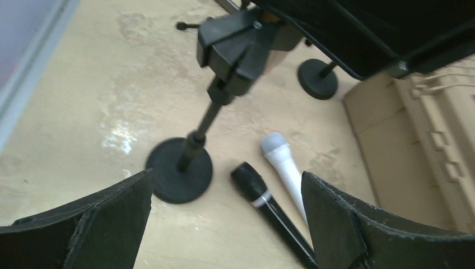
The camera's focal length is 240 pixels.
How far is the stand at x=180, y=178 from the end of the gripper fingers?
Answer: That's about 25.4 cm.
